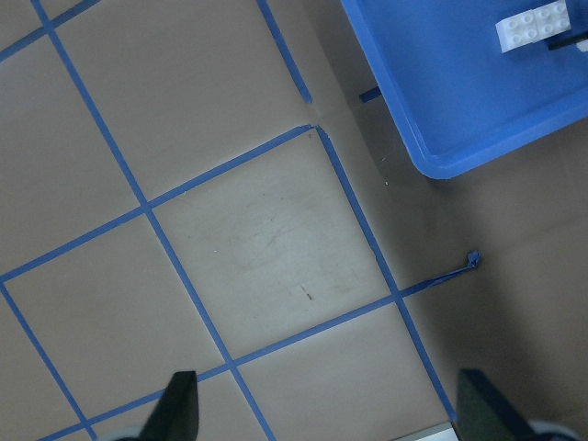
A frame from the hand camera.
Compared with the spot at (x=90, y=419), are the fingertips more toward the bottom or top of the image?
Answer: Top.
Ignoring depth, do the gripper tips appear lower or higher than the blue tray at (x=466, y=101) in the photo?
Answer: Lower.
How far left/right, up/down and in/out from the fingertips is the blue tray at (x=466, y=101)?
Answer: 18.2 centimetres right, 16.1 centimetres up and 34.4 centimetres forward.
